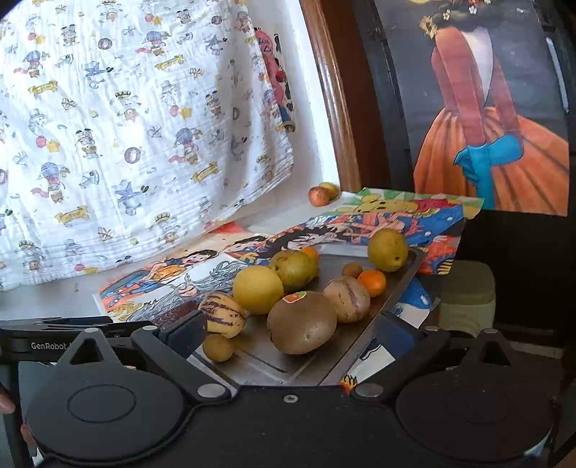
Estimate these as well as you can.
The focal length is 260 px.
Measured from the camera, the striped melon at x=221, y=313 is 248 mm away.
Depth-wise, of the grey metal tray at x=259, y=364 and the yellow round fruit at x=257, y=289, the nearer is the grey metal tray.
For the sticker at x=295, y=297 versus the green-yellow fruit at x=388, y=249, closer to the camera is the sticker.
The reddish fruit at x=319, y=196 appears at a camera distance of 757 mm.
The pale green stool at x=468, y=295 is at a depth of 629 mm.
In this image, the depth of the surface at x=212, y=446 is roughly 38 mm.
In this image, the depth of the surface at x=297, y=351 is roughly 215 mm.
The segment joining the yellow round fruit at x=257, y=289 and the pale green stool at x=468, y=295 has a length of 640 mm.
